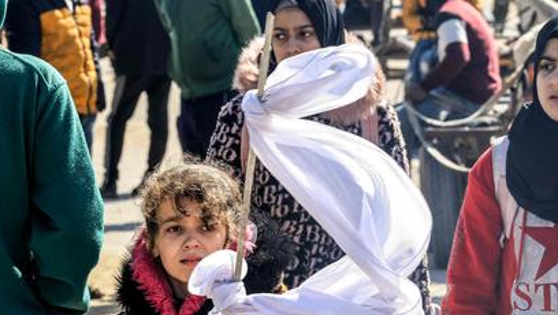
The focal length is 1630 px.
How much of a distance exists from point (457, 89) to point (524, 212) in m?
5.09

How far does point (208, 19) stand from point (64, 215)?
552 cm

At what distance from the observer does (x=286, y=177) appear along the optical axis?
3722 mm

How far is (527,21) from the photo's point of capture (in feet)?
38.7

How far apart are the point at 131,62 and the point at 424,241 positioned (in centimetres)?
705

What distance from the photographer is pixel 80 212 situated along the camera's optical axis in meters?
3.51

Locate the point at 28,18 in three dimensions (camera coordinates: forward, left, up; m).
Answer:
(8.23, 1.27, 0.70)

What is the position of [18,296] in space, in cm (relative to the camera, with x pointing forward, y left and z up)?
(353, 57, -30)

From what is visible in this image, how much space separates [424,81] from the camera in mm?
9247

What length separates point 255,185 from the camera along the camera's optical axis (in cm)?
484

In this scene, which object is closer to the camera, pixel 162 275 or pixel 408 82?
pixel 162 275

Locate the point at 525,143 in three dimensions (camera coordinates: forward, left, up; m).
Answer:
(4.28, -0.65, 0.04)

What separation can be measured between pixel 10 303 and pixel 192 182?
623 millimetres

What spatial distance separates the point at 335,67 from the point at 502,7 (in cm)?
1939

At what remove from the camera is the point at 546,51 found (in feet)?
14.2

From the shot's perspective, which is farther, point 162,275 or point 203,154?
point 203,154

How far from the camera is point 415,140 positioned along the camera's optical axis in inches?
448

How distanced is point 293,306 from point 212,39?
5.40 m

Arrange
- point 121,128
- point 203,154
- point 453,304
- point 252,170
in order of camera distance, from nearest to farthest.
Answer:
1. point 252,170
2. point 453,304
3. point 203,154
4. point 121,128

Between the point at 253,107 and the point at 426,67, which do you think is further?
the point at 426,67

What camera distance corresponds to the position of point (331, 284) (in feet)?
12.1

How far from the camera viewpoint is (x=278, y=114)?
3.71m

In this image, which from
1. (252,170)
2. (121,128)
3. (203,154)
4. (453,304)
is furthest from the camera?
(121,128)
